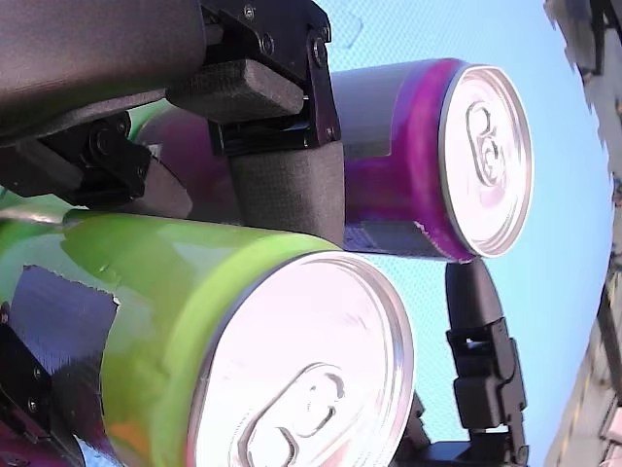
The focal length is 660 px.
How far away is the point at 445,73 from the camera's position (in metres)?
0.16

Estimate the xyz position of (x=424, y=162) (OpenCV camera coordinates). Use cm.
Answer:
(4.0, -2.6, 16.1)

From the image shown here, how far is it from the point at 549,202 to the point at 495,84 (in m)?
0.41

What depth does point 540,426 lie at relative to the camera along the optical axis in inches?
23.11

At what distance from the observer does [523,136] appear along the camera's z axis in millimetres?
186

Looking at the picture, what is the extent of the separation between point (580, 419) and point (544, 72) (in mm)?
1981

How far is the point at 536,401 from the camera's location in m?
0.57

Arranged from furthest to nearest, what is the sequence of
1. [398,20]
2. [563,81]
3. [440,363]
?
[563,81] → [440,363] → [398,20]

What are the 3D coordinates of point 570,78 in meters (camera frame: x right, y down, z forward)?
(0.305, -0.188, 0.561)

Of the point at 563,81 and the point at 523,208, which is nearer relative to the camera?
the point at 523,208

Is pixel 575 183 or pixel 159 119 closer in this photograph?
pixel 159 119

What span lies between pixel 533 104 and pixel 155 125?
0.38m

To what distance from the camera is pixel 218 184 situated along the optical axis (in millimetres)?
205

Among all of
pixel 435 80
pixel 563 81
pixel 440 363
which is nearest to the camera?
pixel 435 80

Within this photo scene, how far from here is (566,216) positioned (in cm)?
56.5

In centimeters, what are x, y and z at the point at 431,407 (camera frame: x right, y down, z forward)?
(11.4, 9.5, 42.7)

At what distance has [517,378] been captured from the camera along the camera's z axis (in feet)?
0.83

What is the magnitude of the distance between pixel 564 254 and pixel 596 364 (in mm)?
1871

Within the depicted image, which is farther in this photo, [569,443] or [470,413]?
[569,443]

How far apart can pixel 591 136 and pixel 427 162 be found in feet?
1.83

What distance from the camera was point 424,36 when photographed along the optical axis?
0.39 m

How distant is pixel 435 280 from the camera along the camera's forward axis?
41.2cm

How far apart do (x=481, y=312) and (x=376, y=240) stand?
0.279 ft
